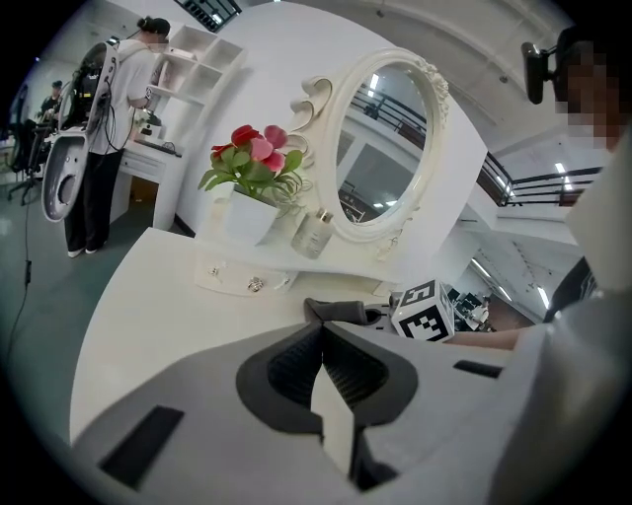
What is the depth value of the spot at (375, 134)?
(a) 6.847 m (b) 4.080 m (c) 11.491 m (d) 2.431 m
d
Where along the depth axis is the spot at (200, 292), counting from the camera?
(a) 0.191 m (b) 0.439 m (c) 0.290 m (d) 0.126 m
a
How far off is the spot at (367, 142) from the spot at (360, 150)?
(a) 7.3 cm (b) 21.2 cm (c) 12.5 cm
b
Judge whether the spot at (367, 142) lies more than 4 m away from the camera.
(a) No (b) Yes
a
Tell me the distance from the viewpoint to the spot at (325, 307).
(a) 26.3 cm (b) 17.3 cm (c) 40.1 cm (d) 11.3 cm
a
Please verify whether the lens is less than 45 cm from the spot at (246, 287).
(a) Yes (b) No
a
